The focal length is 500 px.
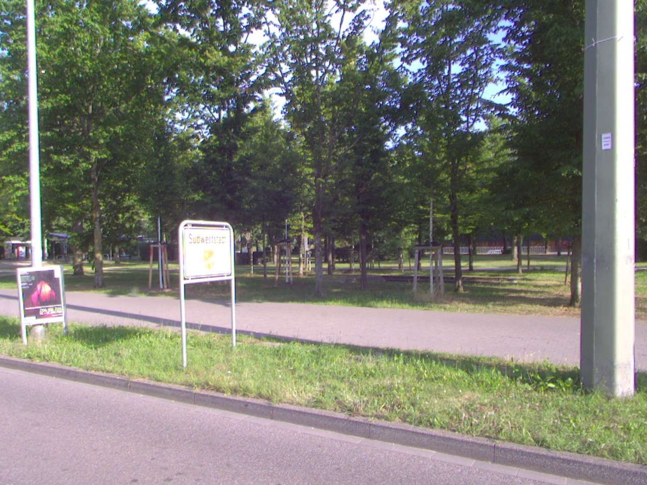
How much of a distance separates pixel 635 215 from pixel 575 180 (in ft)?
18.7

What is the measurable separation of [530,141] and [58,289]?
353 inches

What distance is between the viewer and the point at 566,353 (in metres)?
6.56

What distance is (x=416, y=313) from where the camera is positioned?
9.85 meters

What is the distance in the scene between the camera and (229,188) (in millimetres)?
14004

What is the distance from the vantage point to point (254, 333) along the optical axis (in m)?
8.00

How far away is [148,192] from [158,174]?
26.4 inches

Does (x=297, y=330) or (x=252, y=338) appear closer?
(x=252, y=338)

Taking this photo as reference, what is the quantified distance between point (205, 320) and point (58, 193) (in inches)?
418

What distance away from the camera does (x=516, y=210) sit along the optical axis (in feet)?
35.6

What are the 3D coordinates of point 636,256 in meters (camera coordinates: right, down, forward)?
(2.83, 0.12, 4.78)

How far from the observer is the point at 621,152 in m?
4.77

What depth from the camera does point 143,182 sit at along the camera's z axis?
17.9 meters

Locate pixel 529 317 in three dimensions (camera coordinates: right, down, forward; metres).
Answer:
(3.66, 1.30, 9.22)

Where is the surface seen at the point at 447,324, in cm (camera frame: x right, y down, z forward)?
(208, 134, 864)

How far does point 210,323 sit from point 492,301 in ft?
22.0

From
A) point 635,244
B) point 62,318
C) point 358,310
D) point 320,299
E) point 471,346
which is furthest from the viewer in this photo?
point 320,299

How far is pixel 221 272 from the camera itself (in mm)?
6576

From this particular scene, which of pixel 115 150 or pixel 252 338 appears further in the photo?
pixel 115 150

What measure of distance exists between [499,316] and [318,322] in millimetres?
3346

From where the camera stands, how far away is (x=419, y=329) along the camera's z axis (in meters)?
8.23

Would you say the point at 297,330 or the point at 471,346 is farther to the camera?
the point at 297,330

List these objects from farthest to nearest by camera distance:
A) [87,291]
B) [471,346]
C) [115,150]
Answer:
[115,150] > [87,291] > [471,346]
